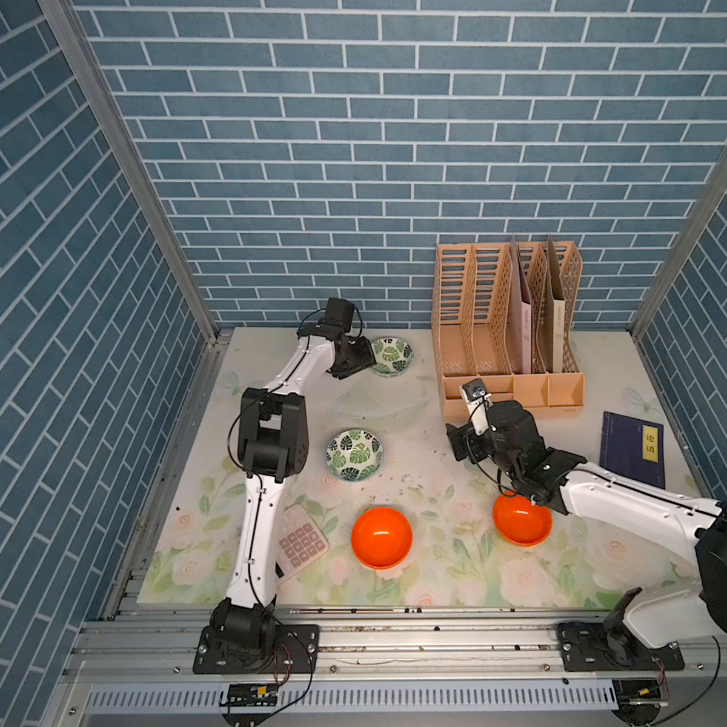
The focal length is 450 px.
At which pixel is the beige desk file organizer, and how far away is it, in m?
(497, 308), 1.171 m
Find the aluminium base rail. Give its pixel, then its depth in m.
(113, 683), 0.727 m
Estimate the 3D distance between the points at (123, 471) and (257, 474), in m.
0.40
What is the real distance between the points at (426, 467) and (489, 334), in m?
0.44
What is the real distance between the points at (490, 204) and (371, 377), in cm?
49.3
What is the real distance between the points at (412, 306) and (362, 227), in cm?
26.2
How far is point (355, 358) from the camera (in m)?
0.98
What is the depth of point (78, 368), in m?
0.77
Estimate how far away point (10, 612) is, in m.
0.63
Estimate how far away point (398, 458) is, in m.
0.98
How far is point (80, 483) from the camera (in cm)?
76.8
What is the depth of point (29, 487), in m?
0.66
